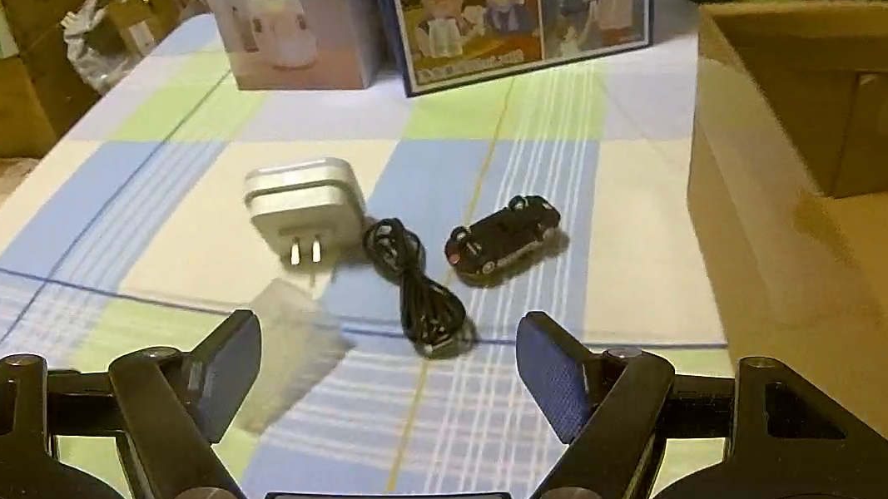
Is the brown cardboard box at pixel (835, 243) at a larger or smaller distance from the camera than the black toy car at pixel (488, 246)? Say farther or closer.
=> Closer
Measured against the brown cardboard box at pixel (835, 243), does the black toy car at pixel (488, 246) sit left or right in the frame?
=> Left
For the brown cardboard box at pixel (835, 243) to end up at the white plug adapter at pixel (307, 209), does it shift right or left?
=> Left
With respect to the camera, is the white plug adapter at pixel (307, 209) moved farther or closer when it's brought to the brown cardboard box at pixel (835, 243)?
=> Closer
